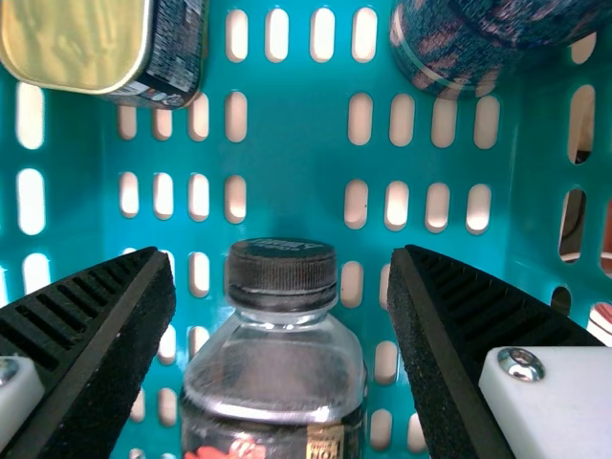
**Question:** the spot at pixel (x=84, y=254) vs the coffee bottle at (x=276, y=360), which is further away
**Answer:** the spot at pixel (x=84, y=254)

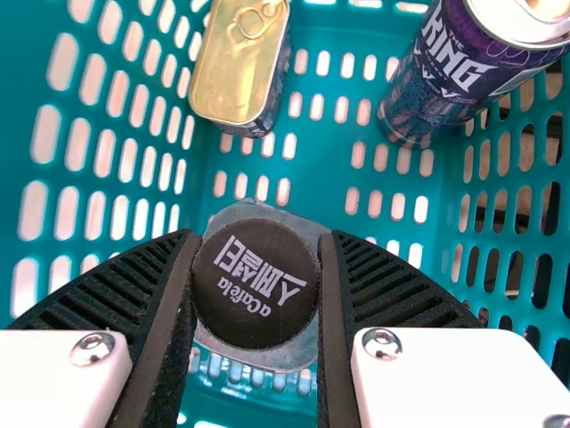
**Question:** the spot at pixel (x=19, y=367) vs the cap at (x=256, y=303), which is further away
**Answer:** the cap at (x=256, y=303)

